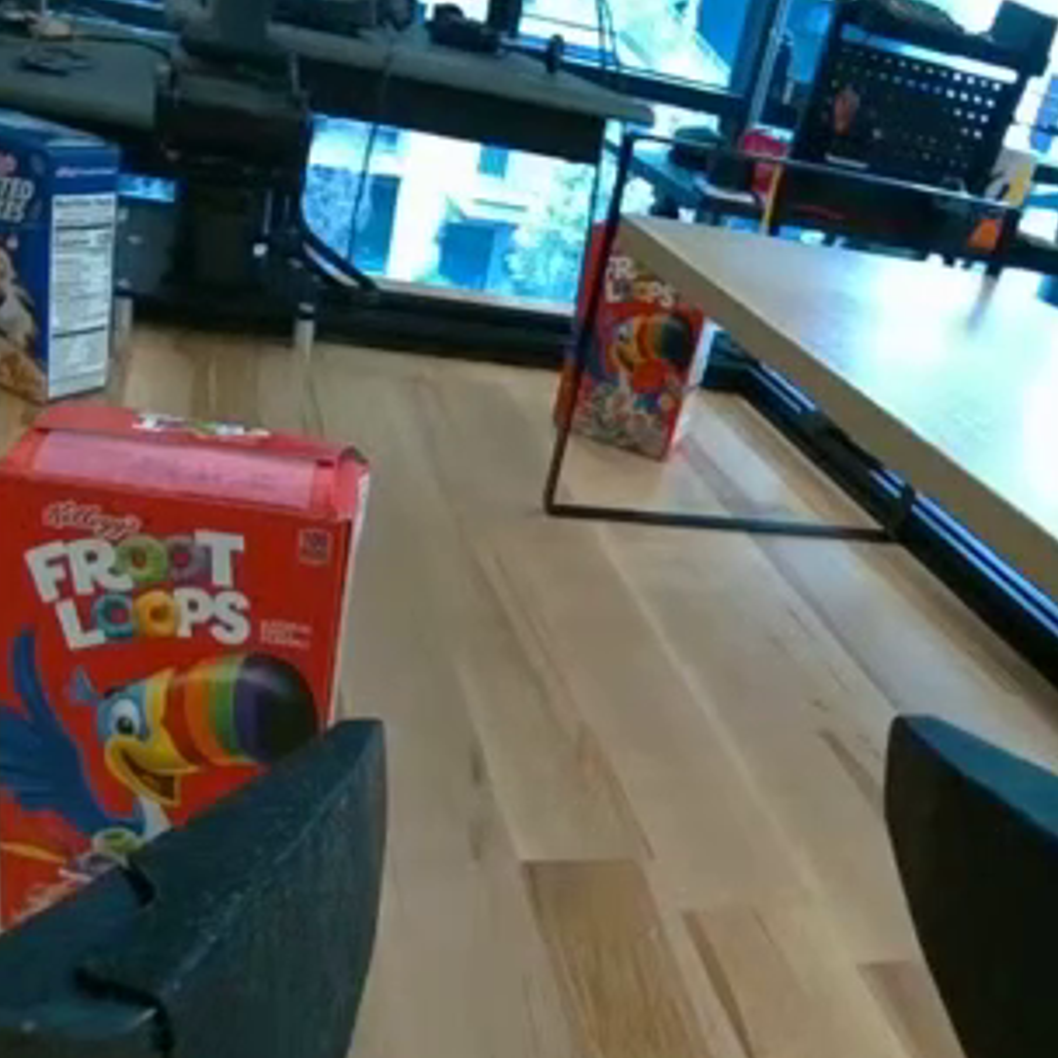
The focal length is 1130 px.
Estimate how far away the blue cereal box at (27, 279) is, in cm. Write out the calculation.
Physical size ≈ 12.8 cm
Endpoints: (27, 116), (27, 395)
Apparent size = 395 − 116 = 279 px
Depth = focal length × physical size / apparent size = 1130 × 12.8 / 279 = 51.8 cm
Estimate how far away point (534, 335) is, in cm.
78.8
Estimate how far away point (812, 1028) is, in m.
0.30
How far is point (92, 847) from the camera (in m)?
0.26
